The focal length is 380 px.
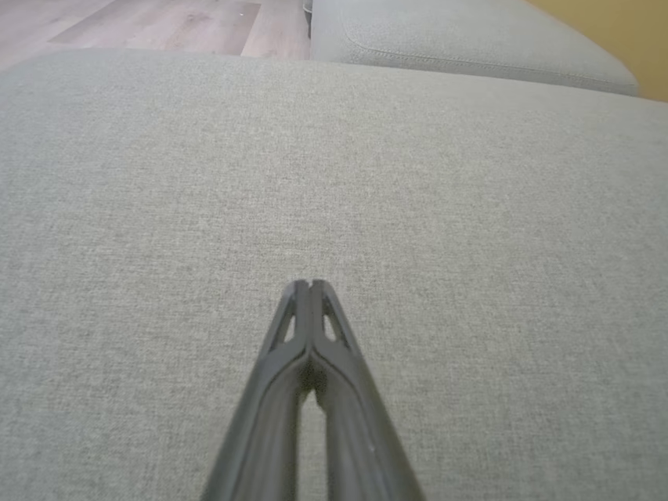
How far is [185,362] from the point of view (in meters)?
0.153

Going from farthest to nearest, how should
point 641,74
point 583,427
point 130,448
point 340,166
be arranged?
point 641,74 > point 340,166 > point 583,427 > point 130,448

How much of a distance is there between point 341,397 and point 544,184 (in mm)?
248

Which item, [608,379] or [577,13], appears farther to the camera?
[577,13]

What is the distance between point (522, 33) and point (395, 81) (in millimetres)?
489

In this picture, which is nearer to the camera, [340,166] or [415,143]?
[340,166]

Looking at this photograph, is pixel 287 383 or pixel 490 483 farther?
pixel 490 483

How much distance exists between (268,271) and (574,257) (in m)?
0.169

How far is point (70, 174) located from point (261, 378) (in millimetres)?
217

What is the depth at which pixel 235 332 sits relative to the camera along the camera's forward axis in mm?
163

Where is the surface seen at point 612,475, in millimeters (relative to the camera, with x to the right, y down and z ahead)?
(111, 90, 152)

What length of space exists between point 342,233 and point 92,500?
0.511 feet

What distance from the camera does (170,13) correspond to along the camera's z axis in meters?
1.807

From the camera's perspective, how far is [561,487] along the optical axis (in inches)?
5.79

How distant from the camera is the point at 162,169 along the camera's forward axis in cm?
22.8

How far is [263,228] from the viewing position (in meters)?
0.203

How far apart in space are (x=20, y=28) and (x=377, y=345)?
208.0 cm

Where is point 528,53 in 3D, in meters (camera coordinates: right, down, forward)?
(0.323, -0.329, 0.655)

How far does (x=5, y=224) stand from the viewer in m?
0.186

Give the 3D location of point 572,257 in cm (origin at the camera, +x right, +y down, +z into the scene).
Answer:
(13.2, 0.4, 21.8)

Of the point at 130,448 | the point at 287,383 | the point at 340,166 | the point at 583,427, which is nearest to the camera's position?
the point at 287,383

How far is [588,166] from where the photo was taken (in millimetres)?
286

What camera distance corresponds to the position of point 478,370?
0.169 metres
